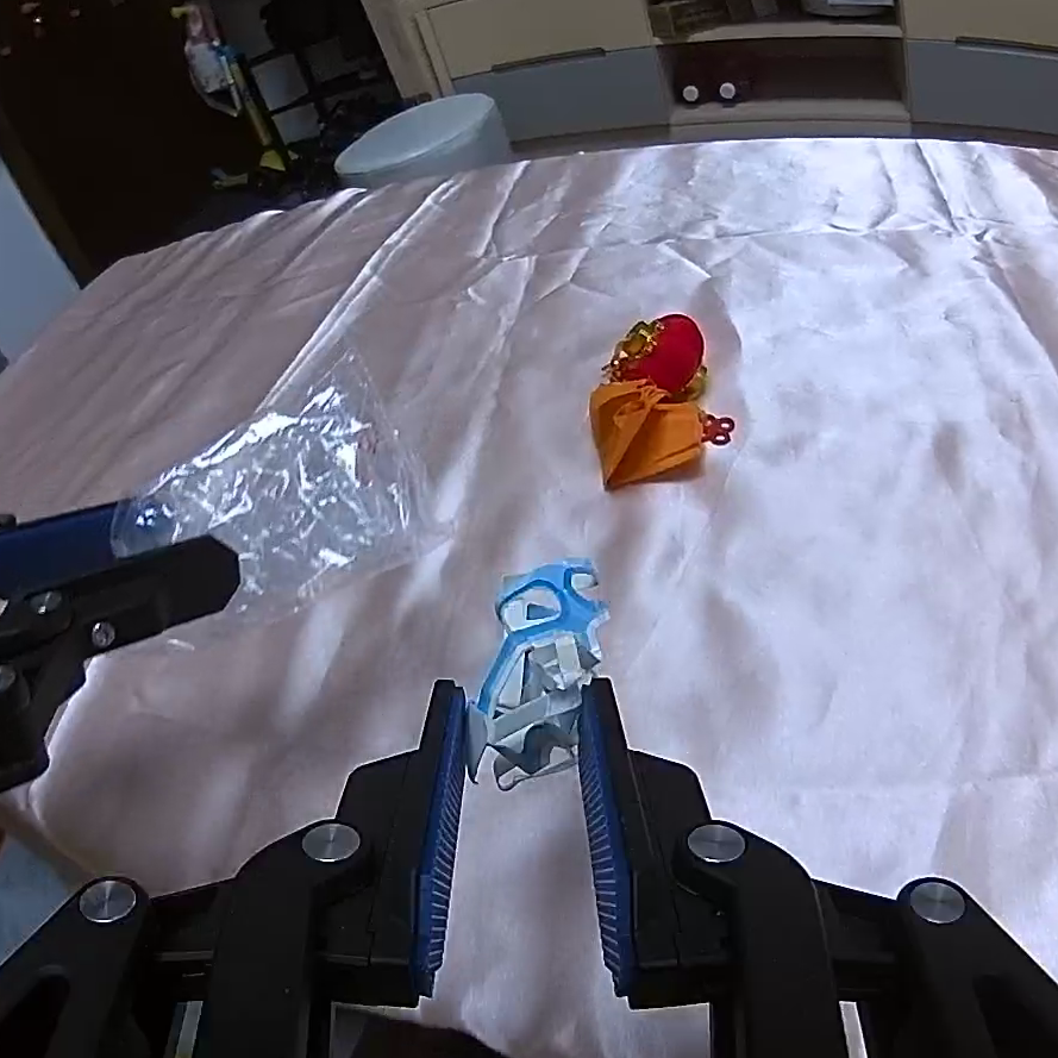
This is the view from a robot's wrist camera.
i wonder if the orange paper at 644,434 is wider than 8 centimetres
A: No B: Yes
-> A
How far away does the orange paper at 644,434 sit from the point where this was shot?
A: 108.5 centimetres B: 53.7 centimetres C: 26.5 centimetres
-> C
